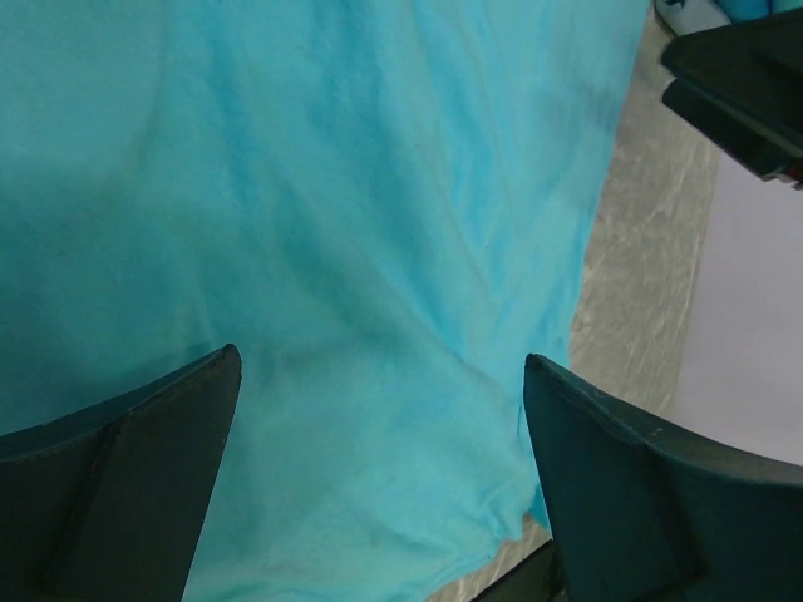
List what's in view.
blue-green cloth, dark gripper fingers, grey-brown surface, dark object at top right
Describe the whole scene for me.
A wrist camera looks down at a large, softly wrinkled turquoise cloth spread over a grey-brown surface. Two dark gripper fingers come in from the bottom corners, and another dark, blocky object sits at the top right. A plain pale area runs down the right side.
Tell the distance of the fingers tips to the cloth at pixel (351, 226).
The gap is 0.088 metres.
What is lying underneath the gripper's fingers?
a turquoise cloth
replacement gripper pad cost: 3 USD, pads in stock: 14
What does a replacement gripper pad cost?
A replacement gripper pad costs 3 USD.
